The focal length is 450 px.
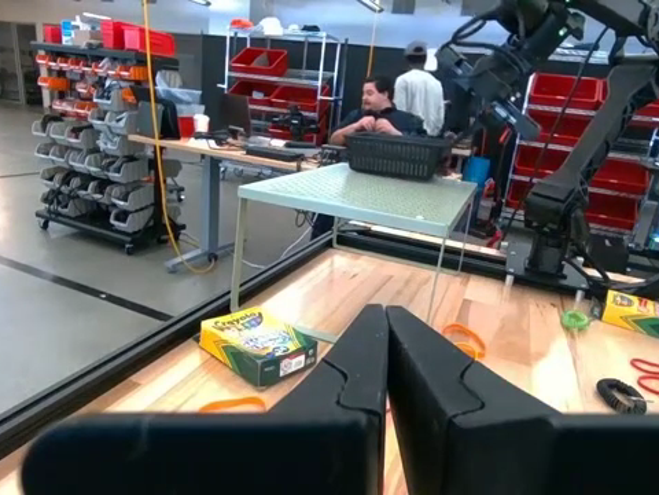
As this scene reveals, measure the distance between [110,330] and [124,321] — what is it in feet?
0.320

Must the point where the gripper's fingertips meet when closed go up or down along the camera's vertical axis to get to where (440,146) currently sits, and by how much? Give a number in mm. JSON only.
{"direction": "up", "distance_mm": 159}

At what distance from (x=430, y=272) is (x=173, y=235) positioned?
2.719m

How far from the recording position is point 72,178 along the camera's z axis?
3004mm

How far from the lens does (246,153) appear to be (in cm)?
230.5

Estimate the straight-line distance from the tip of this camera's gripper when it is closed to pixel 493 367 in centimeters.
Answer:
41.1

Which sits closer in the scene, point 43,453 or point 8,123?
point 43,453

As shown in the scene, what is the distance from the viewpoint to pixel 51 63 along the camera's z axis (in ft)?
9.514

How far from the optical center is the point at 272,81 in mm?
4946

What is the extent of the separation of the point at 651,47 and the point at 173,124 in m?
2.391

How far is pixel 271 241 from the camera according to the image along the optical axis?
330.5 centimetres

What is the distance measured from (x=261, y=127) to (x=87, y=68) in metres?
1.096

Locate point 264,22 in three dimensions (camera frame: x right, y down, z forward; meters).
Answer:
(-0.687, -2.381, 4.739)

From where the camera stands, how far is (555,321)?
59.7cm

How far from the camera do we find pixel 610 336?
0.565m

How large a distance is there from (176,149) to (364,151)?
6.577ft

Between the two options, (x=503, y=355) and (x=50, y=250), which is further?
(x=50, y=250)

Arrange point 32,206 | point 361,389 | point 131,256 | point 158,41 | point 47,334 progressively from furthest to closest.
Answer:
point 32,206 > point 131,256 > point 158,41 > point 47,334 > point 361,389

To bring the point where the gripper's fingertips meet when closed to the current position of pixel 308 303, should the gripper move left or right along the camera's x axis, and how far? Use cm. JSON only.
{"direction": "left", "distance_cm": 4.1}

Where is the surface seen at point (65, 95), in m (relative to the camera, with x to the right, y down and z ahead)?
(-1.757, -1.011, 3.009)

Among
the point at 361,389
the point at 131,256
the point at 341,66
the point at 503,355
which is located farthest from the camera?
the point at 341,66

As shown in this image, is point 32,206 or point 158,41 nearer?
point 158,41

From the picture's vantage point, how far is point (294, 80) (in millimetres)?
4823

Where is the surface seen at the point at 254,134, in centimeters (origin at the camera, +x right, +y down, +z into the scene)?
(-49.4, -75.3, 298.0)

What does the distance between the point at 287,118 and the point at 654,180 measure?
2815mm

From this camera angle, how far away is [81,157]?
2863mm

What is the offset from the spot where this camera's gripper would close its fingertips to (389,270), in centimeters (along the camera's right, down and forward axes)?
(8.4, 1.7, 61.7)
